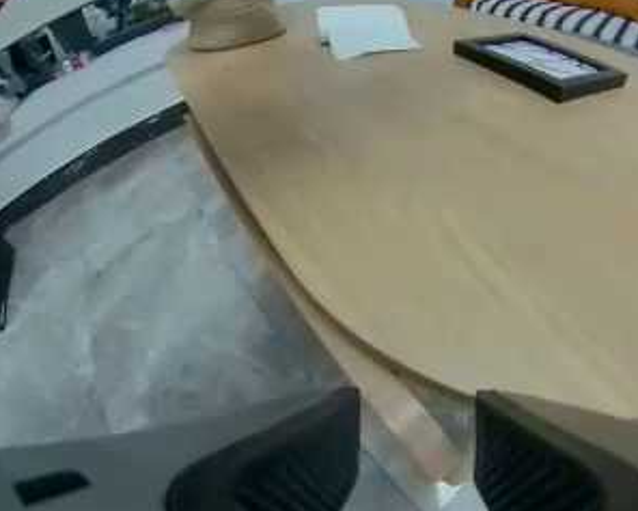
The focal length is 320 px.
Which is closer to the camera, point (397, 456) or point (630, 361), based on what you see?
point (630, 361)

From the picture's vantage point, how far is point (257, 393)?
595 mm

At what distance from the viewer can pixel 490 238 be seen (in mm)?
134

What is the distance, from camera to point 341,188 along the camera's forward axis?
181 mm

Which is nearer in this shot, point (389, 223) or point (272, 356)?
point (389, 223)

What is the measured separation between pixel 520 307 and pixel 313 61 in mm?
347

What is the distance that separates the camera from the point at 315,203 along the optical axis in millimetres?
177

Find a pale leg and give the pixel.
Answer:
[408,434]

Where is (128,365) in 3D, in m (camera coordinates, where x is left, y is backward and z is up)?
(0.430, -0.701, -0.240)

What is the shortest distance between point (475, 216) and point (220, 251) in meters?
0.780

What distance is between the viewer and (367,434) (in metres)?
0.500

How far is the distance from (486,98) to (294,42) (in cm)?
32.0

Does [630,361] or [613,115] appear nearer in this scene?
[630,361]

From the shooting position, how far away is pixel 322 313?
0.140m

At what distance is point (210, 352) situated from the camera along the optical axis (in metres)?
0.674

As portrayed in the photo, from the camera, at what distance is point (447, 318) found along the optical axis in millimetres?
117

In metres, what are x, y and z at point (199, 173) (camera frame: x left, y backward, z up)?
(0.422, -1.131, 0.276)

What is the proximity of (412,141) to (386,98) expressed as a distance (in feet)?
0.238
